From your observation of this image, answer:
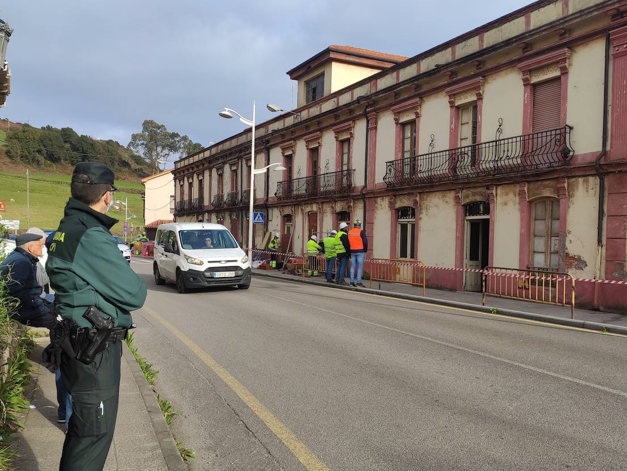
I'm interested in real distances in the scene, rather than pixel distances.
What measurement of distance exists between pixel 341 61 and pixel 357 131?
701 centimetres

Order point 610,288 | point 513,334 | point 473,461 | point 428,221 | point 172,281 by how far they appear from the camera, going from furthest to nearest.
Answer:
1. point 428,221
2. point 172,281
3. point 610,288
4. point 513,334
5. point 473,461

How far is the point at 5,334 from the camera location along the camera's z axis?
15.9 feet

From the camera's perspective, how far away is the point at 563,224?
14793mm

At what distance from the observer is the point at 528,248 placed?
52.1ft

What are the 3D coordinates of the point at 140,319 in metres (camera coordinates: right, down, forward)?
(-3.42, 1.66, 10.58)

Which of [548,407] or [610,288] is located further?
[610,288]

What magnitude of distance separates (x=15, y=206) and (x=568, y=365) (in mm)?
78039

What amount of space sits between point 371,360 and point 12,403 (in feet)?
14.1

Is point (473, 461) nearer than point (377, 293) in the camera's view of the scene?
Yes

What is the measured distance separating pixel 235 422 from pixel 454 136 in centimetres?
1564

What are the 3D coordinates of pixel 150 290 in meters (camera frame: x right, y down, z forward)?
(-4.79, 1.63, 15.76)

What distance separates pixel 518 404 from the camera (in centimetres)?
540

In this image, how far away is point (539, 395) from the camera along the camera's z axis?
18.7 feet

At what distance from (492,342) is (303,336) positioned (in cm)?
297

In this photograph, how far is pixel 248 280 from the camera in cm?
1550

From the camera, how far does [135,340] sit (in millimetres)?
8505

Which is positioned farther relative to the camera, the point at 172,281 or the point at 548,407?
the point at 172,281

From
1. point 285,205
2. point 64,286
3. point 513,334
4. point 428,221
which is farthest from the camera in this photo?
point 285,205

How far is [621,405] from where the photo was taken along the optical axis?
214 inches

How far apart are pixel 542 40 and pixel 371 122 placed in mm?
8366

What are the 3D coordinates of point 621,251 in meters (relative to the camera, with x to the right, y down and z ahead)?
(7.35, 0.39, 13.33)

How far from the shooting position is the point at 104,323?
2.60 meters
